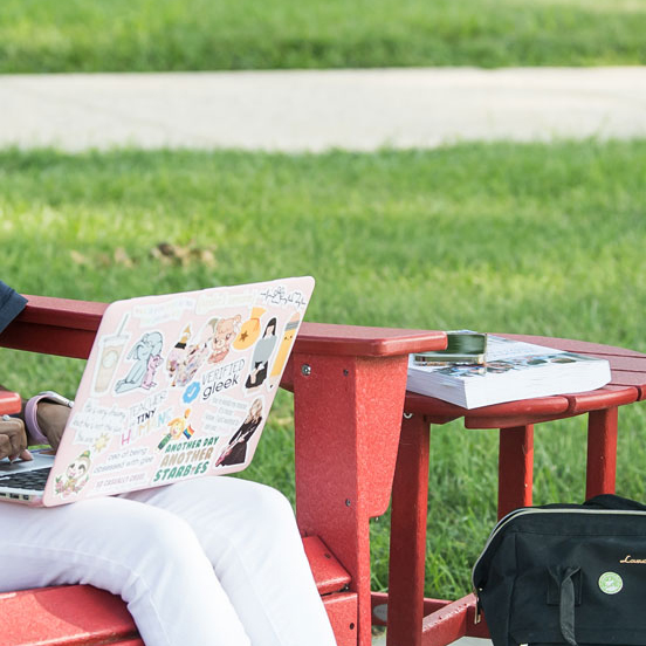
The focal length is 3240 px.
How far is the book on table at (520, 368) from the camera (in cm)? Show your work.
Edges: (408, 391), (608, 361)
Real size ≈ 33.2 cm
Apparent size = √((608 − 408)² + (391 − 361)²) = 202 px
Distance from the camera = focal length × real size ÷ apparent size = 3240 × 33.2 ÷ 202 = 532.5 cm
